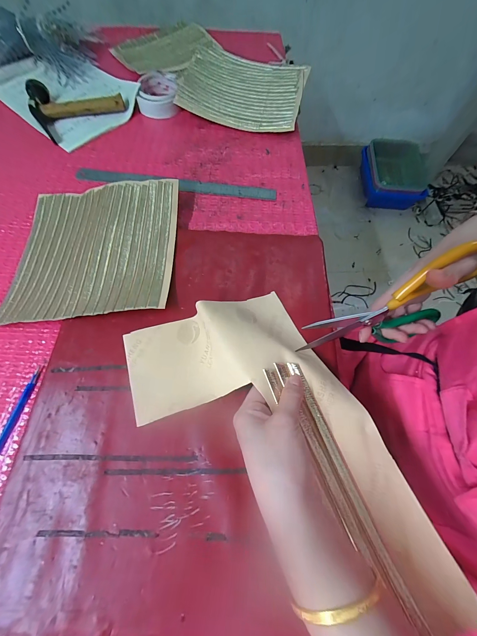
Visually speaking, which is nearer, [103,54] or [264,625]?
[264,625]

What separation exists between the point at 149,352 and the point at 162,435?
0.278 feet

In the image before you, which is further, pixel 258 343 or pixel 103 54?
pixel 103 54

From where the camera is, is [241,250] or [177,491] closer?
[177,491]

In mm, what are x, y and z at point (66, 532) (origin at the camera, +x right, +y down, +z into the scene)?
(-143, 178, 206)

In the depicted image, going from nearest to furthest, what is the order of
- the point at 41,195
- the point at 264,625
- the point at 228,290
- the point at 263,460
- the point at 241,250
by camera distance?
1. the point at 263,460
2. the point at 264,625
3. the point at 228,290
4. the point at 241,250
5. the point at 41,195

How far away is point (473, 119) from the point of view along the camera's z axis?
1155 millimetres

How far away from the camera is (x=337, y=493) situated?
0.670 feet

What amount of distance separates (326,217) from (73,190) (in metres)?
1.314

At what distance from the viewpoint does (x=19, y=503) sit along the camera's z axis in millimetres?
213

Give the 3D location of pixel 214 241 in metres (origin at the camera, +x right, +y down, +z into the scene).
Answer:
(-0.033, -0.103, 0.337)

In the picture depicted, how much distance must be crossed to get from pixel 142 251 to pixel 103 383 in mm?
166

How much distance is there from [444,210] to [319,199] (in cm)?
70.0

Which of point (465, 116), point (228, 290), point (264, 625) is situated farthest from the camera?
point (465, 116)

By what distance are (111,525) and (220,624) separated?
112 millimetres

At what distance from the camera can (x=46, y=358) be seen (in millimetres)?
282

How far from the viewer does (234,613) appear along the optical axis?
193 millimetres

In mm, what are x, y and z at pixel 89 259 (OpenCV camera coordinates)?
(-188, -74, 314)

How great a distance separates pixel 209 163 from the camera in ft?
1.399

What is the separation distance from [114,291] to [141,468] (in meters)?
0.187

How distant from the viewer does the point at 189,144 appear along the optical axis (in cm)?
43.7

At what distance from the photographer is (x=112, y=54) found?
0.558 metres

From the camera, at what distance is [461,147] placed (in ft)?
4.240
